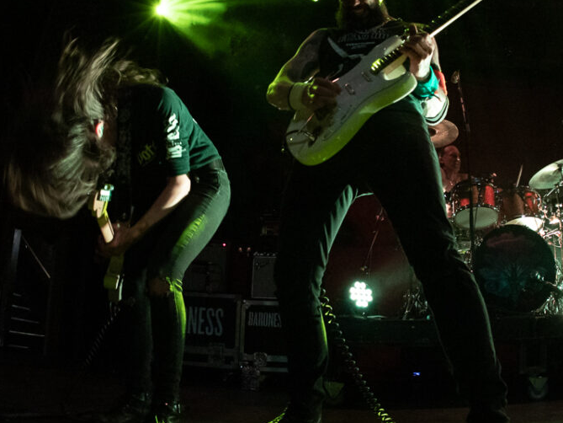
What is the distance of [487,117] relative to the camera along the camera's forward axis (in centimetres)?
948

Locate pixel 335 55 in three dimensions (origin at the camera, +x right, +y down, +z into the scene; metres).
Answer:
(0.23, -0.68, 2.55)

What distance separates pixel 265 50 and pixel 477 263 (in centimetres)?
525

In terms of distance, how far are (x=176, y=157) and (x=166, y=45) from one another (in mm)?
6427

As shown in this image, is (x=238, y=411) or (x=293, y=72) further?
(x=238, y=411)

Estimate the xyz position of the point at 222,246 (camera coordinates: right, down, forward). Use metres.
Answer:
(-0.70, 0.41, 7.10)

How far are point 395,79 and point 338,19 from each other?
59 centimetres

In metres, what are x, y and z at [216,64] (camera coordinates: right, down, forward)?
(-0.98, -2.21, 8.79)

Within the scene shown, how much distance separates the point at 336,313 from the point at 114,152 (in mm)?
2864

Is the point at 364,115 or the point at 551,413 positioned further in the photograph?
the point at 551,413

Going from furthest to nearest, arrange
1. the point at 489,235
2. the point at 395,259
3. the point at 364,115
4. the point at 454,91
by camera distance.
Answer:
the point at 454,91 > the point at 395,259 > the point at 489,235 > the point at 364,115

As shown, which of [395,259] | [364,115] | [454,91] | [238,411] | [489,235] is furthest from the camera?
[454,91]

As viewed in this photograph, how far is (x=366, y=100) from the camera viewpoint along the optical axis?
2.24 m

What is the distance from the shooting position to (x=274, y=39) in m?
8.73

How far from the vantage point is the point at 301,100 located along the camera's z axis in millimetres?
2415

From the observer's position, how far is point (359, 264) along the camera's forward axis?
25.5ft

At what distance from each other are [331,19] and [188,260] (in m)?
6.67

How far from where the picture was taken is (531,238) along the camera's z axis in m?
4.75

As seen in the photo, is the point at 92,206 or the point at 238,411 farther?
the point at 238,411

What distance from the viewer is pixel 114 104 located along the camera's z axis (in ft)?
9.85

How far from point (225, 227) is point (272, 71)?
264 cm

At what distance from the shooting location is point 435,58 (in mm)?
2464

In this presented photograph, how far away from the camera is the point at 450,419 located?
11.2ft
